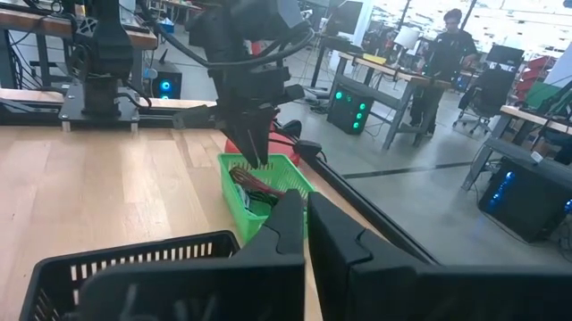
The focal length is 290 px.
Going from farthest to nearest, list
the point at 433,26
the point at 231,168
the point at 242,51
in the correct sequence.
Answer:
the point at 433,26, the point at 231,168, the point at 242,51

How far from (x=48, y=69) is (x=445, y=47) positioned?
3799 mm

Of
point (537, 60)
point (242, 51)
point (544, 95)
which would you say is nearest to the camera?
point (242, 51)

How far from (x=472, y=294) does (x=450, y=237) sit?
7.700ft

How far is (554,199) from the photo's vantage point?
2.051m

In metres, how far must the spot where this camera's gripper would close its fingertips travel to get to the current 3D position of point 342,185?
0.420

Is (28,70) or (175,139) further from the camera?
(28,70)

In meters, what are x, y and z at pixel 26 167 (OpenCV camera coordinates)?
(-0.356, 0.009, 0.397)

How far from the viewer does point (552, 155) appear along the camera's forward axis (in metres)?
2.620

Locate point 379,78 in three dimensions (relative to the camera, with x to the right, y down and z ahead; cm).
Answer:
(120.7, -105.6, 371.4)

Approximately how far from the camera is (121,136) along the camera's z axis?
530mm

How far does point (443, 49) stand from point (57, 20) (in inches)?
132.65

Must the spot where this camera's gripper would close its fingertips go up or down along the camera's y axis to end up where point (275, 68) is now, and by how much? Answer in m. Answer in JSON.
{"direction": "up", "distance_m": 0.127}

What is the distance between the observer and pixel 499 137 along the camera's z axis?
2.765 meters

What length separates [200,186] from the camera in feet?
1.467

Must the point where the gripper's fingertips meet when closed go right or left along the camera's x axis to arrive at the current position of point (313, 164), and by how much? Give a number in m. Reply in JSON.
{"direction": "right", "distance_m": 0.046}

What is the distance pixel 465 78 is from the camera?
145.24 inches

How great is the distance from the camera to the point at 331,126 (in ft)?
12.232

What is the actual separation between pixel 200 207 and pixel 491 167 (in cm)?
322.5

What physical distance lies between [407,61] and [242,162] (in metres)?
3.487

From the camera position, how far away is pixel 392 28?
3.687 m

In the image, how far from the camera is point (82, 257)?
0.233 metres

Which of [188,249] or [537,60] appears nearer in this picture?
[188,249]

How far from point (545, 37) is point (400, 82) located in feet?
5.626

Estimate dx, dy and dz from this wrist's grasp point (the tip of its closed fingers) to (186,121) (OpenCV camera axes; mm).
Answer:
(-126, -64, 230)

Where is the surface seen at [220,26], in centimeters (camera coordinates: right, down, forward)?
(-7.9, -16.4, 35.4)

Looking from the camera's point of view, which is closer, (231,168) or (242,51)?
(242,51)
